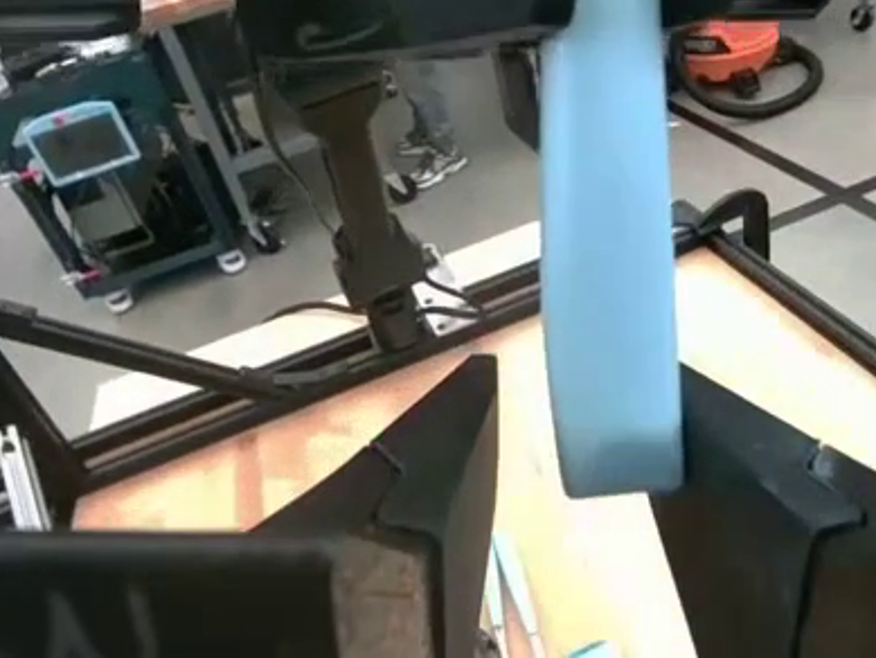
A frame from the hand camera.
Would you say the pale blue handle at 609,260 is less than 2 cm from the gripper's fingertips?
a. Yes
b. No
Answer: b. No
